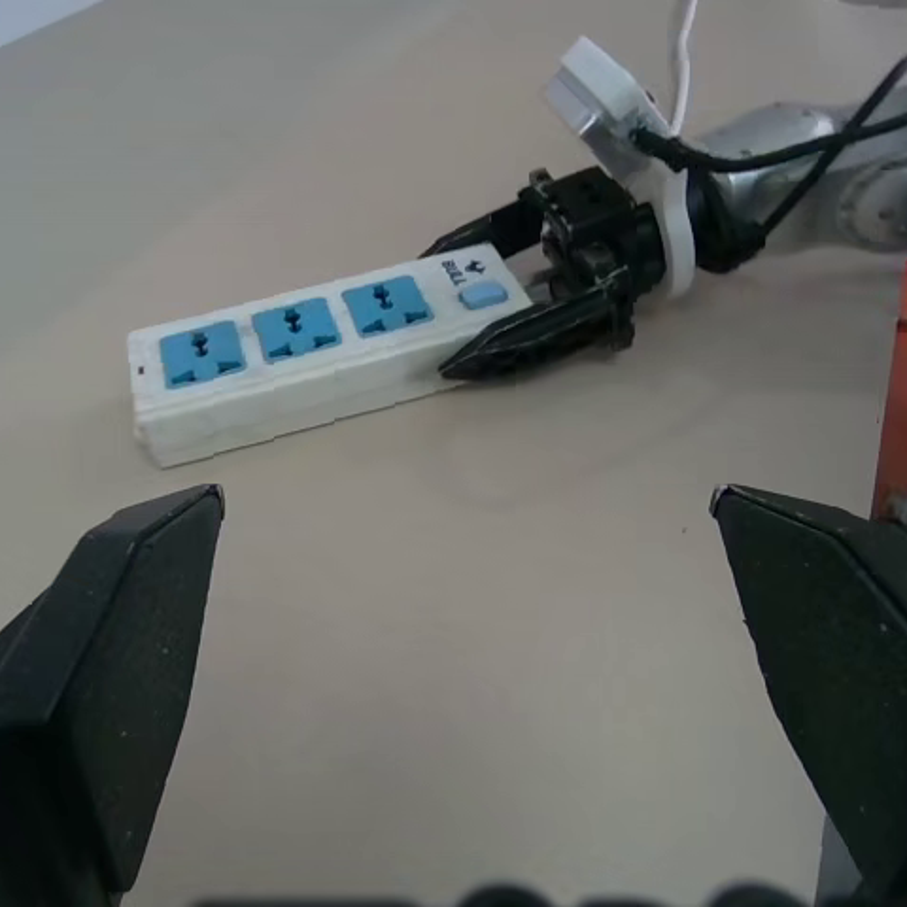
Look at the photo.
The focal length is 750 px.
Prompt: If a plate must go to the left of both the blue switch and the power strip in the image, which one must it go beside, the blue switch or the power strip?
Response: the power strip

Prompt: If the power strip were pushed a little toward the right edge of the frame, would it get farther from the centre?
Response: no

